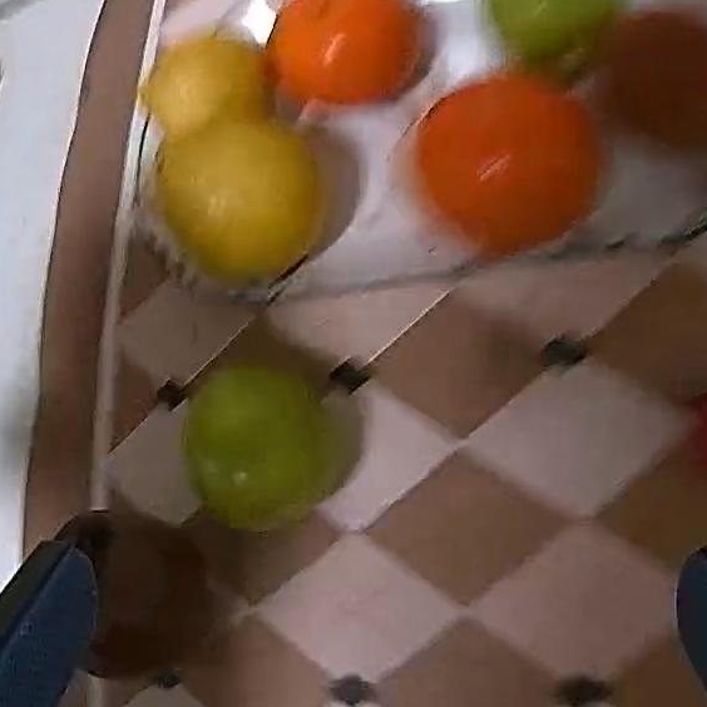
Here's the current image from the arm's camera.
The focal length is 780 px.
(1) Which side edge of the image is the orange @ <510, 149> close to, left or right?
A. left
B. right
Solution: B
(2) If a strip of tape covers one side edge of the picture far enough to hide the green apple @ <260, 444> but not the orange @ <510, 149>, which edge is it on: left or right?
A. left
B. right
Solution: A
